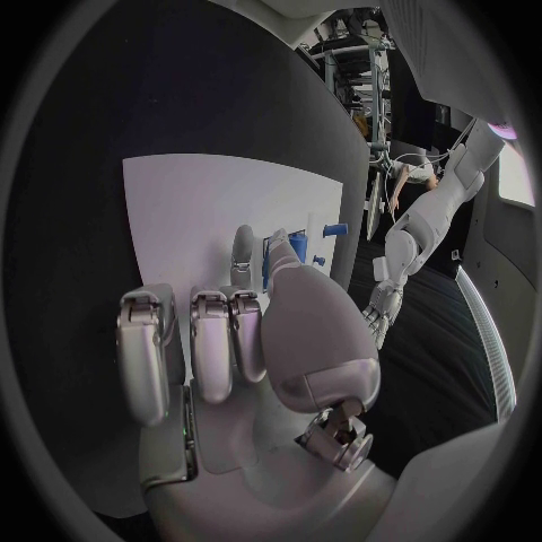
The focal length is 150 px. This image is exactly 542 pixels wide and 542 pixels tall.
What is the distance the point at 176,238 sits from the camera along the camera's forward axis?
4.00 inches

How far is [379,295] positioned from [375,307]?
1.23 inches

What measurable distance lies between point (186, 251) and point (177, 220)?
0.021m

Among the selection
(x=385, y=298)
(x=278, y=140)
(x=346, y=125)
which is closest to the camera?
(x=278, y=140)

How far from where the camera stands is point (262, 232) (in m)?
0.166

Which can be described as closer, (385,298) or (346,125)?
(346,125)

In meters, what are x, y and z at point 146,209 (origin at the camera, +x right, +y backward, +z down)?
(-0.081, -0.080, -0.033)

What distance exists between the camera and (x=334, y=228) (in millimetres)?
257

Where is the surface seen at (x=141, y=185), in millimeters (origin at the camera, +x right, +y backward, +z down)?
(-82, -73, -45)

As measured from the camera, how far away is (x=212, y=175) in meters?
0.109

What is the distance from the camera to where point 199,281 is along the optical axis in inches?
4.93

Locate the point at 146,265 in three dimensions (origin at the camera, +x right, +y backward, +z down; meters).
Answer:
(-0.086, -0.088, -0.003)

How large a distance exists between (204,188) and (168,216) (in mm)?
33

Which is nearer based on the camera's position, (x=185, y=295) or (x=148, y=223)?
(x=148, y=223)

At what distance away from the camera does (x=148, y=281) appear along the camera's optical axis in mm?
92

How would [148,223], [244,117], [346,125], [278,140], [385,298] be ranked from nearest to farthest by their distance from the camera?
[148,223], [244,117], [278,140], [346,125], [385,298]

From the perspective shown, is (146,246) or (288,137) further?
(288,137)

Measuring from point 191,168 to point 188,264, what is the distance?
0.198 ft

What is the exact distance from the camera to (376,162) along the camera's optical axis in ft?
3.088

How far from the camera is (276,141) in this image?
5.83 inches

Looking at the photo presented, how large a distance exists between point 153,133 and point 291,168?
15.6 cm

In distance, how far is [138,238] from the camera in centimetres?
8.0

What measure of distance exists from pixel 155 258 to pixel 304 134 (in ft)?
0.713
